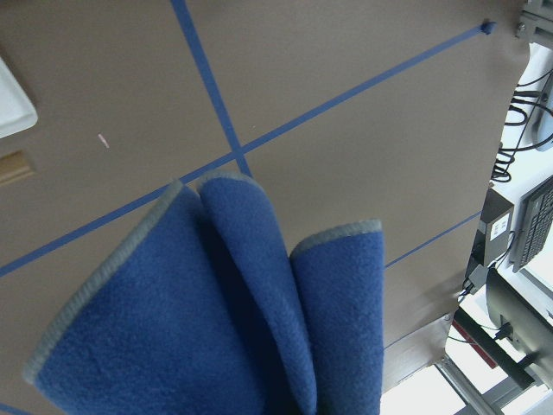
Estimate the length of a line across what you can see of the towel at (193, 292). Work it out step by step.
Physical size ≈ 7.8 cm
Opposite edges: (76, 292), (381, 292)
Apparent size = 381 - 76 = 305 px
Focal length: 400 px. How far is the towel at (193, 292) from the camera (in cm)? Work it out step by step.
Depth = focal length * physical size / apparent size = 400 * 7.8 / 305 = 10.2 cm
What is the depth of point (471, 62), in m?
0.49
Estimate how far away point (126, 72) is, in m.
0.31
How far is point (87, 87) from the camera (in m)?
0.30
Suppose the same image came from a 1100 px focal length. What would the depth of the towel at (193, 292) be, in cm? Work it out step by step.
Depth = focal length * physical size / apparent size = 1100 * 7.8 / 305 = 28.1 cm
